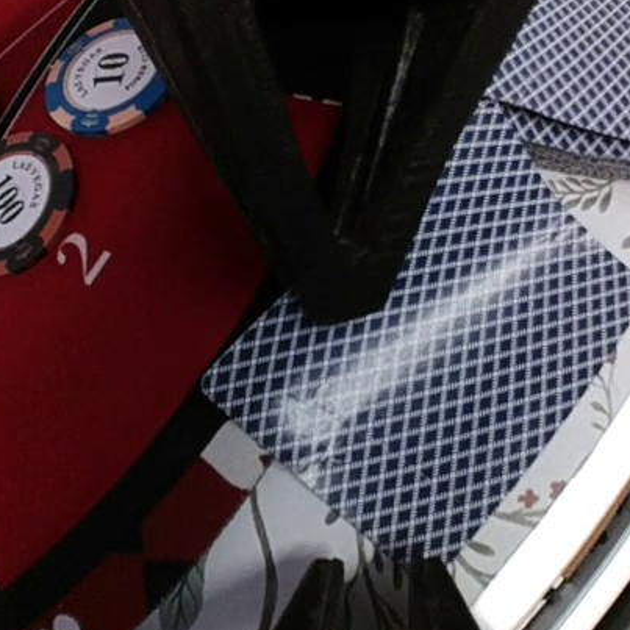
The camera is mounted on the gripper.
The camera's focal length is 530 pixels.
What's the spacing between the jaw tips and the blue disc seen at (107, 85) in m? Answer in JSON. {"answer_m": 0.132}
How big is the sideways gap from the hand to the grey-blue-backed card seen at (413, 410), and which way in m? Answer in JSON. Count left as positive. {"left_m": -0.007}
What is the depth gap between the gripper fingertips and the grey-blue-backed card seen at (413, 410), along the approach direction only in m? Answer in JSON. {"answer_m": 0.023}
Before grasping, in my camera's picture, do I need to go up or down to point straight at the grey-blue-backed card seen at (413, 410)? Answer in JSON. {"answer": "up"}
